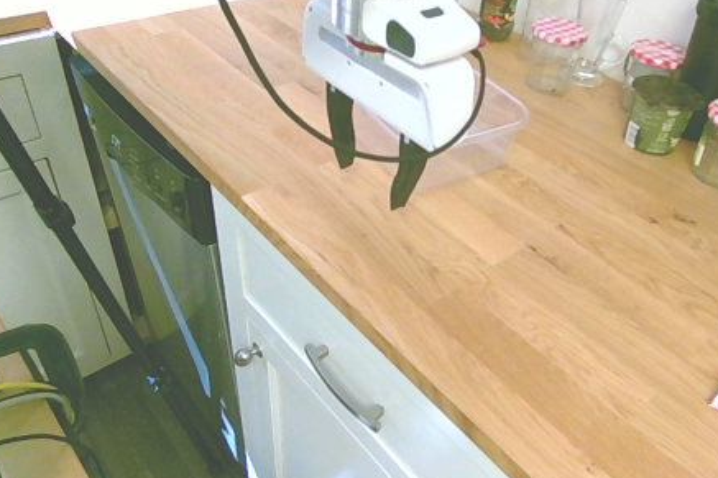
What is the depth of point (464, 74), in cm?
51.5
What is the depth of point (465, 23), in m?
0.511
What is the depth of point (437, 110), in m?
0.509
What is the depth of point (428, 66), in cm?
49.8
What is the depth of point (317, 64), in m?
0.616
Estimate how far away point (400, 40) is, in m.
0.495
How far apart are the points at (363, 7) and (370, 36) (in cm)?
2.3
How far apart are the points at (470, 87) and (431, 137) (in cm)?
5.2
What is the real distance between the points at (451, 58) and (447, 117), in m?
0.047
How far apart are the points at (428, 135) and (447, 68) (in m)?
0.059
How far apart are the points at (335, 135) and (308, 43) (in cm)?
9.5
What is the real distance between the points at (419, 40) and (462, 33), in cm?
4.0
